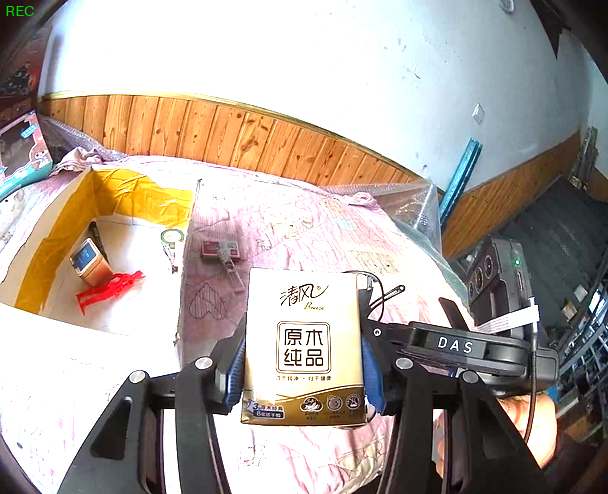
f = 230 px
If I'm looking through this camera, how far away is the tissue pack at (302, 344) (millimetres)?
91 millimeters
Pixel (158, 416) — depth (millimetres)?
58 millimeters
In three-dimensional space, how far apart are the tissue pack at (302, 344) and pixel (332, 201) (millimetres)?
799 millimeters
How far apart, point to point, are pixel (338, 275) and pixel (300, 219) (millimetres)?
533 millimeters
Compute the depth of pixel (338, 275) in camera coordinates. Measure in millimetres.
111 millimeters
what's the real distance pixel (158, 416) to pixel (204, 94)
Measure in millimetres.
735 millimeters
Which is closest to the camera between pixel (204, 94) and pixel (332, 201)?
pixel (204, 94)
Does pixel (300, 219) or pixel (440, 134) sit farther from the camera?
pixel (440, 134)
